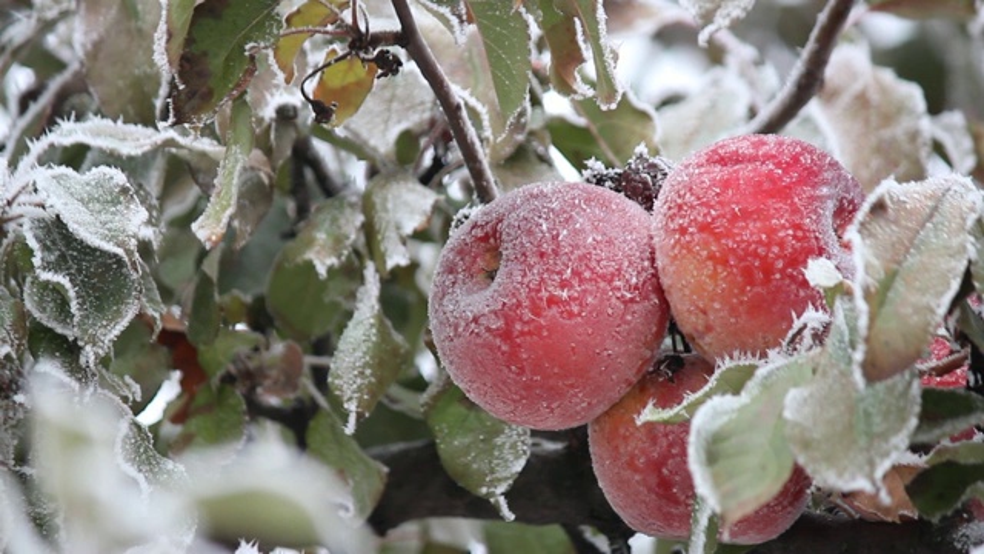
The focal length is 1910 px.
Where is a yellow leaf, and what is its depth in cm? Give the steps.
Position in the image: (345, 85)
Opposite edges: (329, 123), (355, 57)
Span in pixels = √((355 - 329)² + (123 - 57)²) = 71 px
Actual span ≈ 2.4 cm
Distance from the camera = focal length · actual span / span in pixels = 1910 · 2.4 / 71 = 64.6 cm
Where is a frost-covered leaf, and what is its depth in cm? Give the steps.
Position in the image: (910, 263)
Opposite edges: (878, 379), (934, 177)
Span in pixels = √((934 - 878)² + (379 - 177)²) = 210 px
Actual span ≈ 5.6 cm
Distance from the camera = focal length · actual span / span in pixels = 1910 · 5.6 / 210 = 50.9 cm
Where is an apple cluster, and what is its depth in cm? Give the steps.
Position in the image: (617, 299)
Opposite edges: (472, 397), (860, 188)
Span in pixels = √((860 - 472)² + (397 - 188)²) = 441 px
Actual span ≈ 13.4 cm
Distance from the camera = focal length · actual span / span in pixels = 1910 · 13.4 / 441 = 58.0 cm
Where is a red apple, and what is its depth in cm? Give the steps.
Position in the image: (549, 303)
Opposite edges: (494, 414), (605, 190)
Span in pixels = √((605 - 494)² + (414 - 190)²) = 250 px
Actual span ≈ 7.6 cm
Distance from the camera = focal length · actual span / span in pixels = 1910 · 7.6 / 250 = 58.1 cm
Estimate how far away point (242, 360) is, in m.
0.765
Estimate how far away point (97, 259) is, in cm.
61.4
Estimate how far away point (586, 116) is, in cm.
76.0
